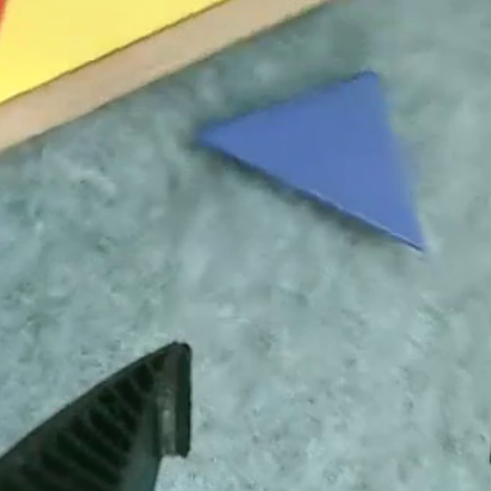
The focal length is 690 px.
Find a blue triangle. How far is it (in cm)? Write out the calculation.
Pixel: (326, 141)
Opposite edges: (308, 195), (368, 73)
Size in pixels = √((368 − 308)² + (195 − 73)²) = 136 px
True size ≈ 3.4 cm
Distance = focal length × true size / size in pixels = 690 × 3.4 / 136 = 17.2 cm
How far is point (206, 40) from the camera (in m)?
0.166
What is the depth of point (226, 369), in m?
0.189
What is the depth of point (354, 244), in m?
0.187
